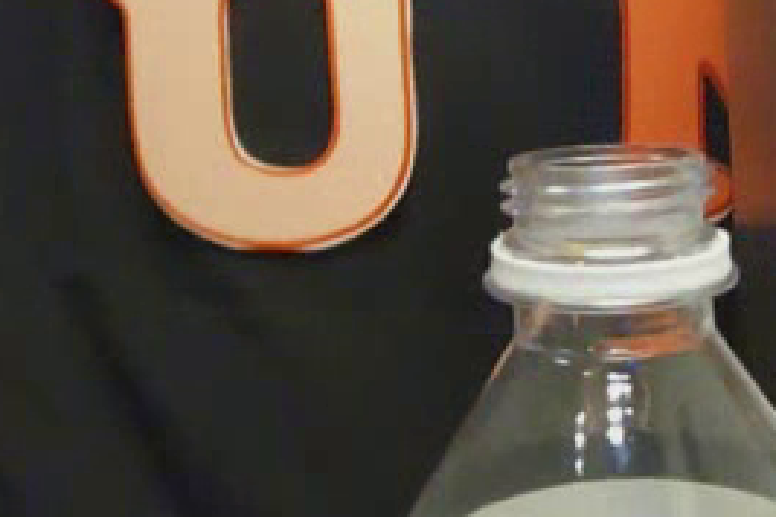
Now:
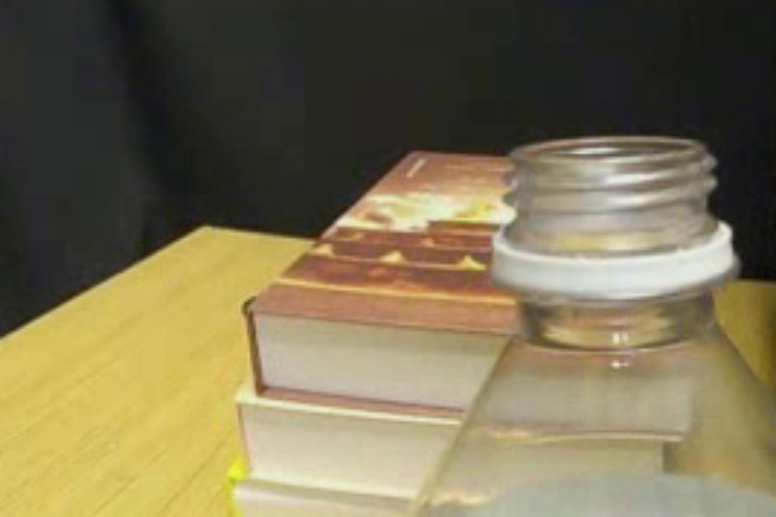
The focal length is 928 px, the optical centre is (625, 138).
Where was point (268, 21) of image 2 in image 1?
[266, 411]
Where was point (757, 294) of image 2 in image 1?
out of view
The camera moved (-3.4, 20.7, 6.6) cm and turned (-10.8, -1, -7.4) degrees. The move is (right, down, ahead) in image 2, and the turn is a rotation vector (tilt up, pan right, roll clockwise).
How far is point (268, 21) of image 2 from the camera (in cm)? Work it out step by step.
Same point in image 1: (266, 411)
Lens distortion: too large to triangulate
Depth ≈ 75.5 cm
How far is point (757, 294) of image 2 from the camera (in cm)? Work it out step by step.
Same point in image 1: out of view, so can't triangulate
Depth ≈ 65.8 cm
